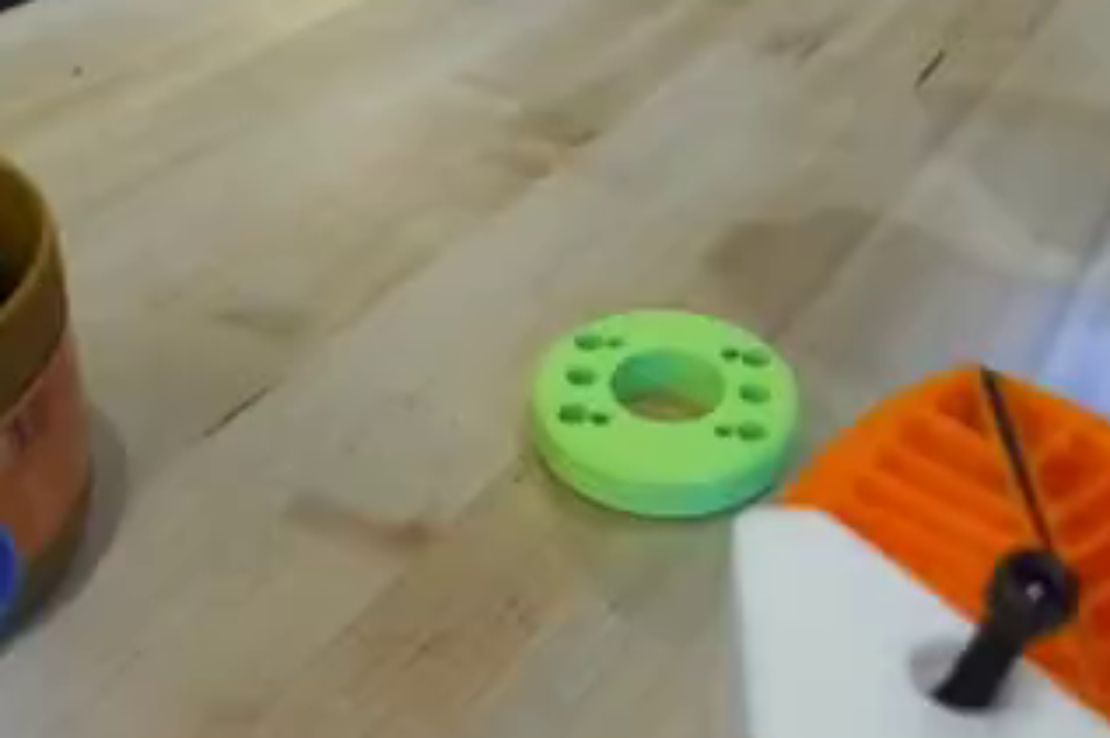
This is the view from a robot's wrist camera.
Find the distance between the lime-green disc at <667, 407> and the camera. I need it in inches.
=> About 17.2in.
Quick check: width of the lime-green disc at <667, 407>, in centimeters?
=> About 8.4cm.
